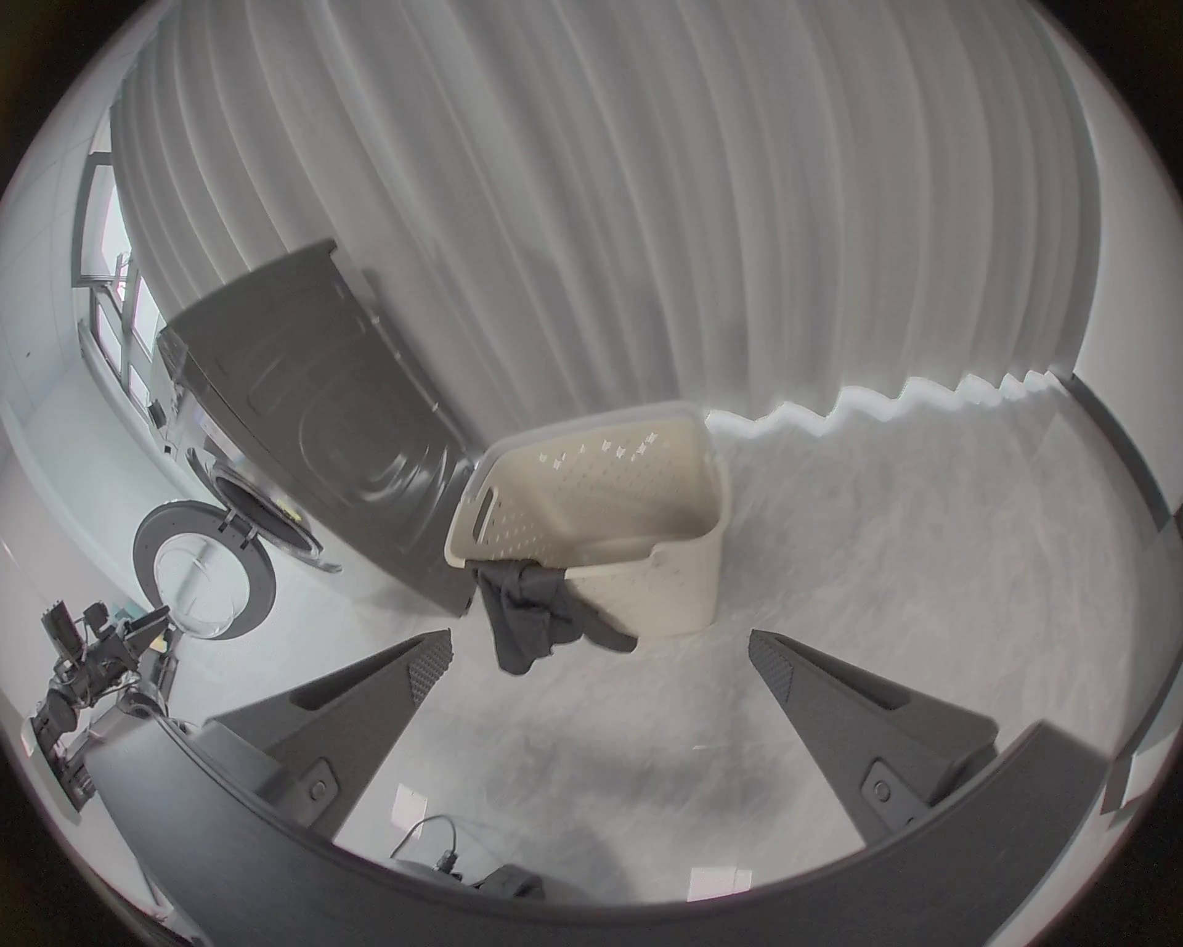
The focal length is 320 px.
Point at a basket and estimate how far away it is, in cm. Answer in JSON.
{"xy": [617, 518], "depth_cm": 69.0}
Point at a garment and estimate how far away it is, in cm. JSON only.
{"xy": [530, 609], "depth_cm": 39.7}
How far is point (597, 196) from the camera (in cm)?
52.2
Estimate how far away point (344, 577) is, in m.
0.66
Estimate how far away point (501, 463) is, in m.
0.56
